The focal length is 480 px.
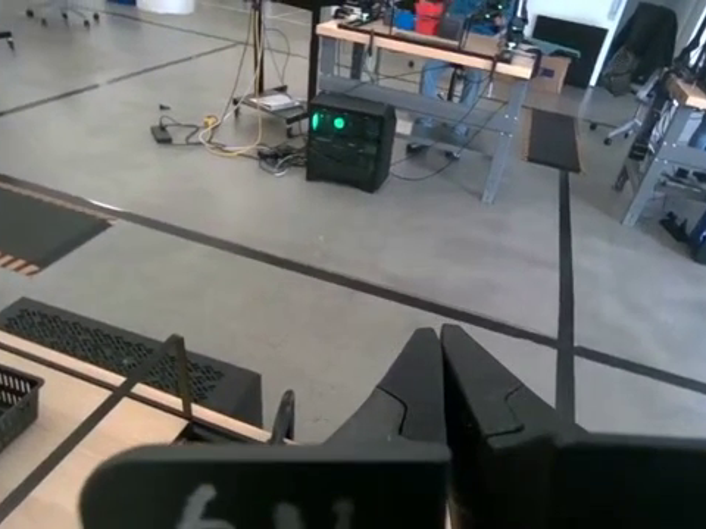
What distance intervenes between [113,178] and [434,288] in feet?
6.39

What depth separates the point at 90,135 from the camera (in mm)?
3219

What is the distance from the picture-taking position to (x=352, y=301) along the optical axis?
6.961 ft

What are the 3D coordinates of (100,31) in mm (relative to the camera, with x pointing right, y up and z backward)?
(-2678, 2483, -5213)

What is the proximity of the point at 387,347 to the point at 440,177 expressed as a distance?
1719 millimetres

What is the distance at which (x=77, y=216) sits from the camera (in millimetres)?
2460

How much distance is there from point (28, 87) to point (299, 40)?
231.5 cm

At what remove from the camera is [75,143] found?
311.6cm

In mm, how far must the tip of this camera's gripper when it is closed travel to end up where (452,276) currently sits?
2292

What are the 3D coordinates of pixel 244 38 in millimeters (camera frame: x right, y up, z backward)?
(-1229, 2585, -5519)

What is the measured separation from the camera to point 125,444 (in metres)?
0.52

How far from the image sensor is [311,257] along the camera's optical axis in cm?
236.1

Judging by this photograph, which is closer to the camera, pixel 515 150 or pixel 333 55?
pixel 333 55

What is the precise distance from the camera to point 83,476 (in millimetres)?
487

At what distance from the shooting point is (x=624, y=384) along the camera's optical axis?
1.86m

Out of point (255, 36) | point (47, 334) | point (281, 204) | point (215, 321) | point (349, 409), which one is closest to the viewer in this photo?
point (47, 334)

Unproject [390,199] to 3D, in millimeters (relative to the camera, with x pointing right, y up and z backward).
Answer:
(237, 405, -2945)

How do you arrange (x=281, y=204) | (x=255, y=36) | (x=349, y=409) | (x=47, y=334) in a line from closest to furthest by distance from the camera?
(x=47, y=334) < (x=349, y=409) < (x=281, y=204) < (x=255, y=36)

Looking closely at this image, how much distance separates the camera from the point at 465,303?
7.173 ft

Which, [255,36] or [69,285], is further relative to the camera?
[255,36]

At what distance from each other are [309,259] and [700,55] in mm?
2695

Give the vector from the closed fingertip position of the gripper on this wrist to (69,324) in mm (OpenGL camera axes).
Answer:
(-638, -112, -969)

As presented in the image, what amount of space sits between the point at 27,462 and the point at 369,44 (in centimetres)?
266.1

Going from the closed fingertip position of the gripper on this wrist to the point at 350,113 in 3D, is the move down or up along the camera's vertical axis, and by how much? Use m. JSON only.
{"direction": "up", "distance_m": 0.904}

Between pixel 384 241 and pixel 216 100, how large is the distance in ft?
7.50

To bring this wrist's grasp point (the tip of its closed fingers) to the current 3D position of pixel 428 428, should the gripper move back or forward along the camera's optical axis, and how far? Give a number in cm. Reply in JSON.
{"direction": "back", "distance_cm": 4.3}

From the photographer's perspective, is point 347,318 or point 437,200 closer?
point 347,318
